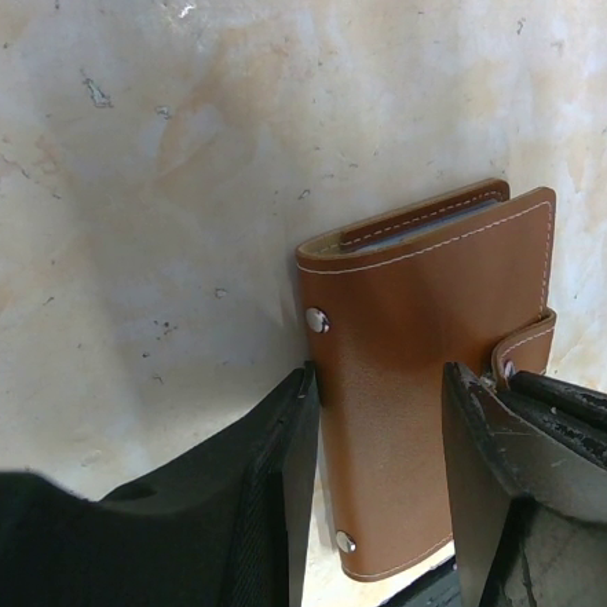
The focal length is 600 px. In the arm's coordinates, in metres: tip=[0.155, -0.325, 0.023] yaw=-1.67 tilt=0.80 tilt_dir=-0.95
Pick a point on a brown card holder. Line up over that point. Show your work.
Brown card holder: pixel (426, 278)
Going straight down, the gripper lands at: (377, 377)
Gap right in the picture ≈ 0.012 m
Gap up in the picture ≈ 0.024 m
Picture right, in the arm's axes = (cos(yaw), sin(yaw)) = (cos(-1.67), sin(-1.67)) = (-0.099, -0.995)
Picture up, in the arm's axes = (-sin(yaw), cos(yaw)) = (0.995, -0.099)
Move = gap right × picture right + gap up × picture up = 0.012 × (-0.099, -0.995) + 0.024 × (0.995, -0.099) = (0.023, -0.014) m
New position = tip + move = (0.155, -0.325) + (0.023, -0.014) = (0.178, -0.339) m
Length of the move = √(0.023² + (-0.014)²) = 0.027 m
Already lined up (within 0.02 m)? 0.027 ≥ 0.02, so no
